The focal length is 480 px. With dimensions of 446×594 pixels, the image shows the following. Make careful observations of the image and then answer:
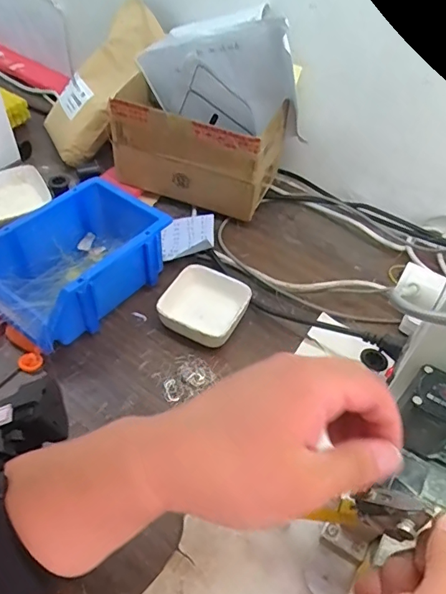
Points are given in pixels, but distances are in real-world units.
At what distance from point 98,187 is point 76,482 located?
398mm

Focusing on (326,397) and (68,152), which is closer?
(326,397)

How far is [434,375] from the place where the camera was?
36.4cm

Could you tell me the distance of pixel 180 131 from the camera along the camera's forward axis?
0.554m

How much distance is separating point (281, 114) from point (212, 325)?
11.09 inches

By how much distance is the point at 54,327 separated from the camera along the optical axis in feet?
1.480

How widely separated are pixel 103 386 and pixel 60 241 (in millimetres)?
189

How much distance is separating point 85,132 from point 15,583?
0.596 m

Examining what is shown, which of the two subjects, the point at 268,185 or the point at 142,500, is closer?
the point at 142,500

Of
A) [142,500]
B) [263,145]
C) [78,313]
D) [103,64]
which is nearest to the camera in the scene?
[142,500]

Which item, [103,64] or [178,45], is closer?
[178,45]

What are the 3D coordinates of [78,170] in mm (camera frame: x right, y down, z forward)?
(-208, -182, 688)

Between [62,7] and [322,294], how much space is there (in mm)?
654

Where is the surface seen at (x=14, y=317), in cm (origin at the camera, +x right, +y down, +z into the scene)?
(-19.8, 1.9, 45.4)

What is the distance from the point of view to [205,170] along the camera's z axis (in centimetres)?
59.3

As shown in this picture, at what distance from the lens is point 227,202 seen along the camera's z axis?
0.609 metres

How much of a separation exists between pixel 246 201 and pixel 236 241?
5.3 centimetres

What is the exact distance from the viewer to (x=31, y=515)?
23.4 cm

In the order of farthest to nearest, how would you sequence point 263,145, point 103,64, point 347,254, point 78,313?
point 103,64, point 347,254, point 263,145, point 78,313

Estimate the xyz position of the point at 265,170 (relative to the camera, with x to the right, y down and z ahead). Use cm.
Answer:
(5.4, -16.0, 60.4)

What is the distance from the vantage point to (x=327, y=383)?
242mm

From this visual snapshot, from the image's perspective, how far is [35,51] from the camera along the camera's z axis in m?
0.897

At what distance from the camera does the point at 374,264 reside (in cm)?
60.2
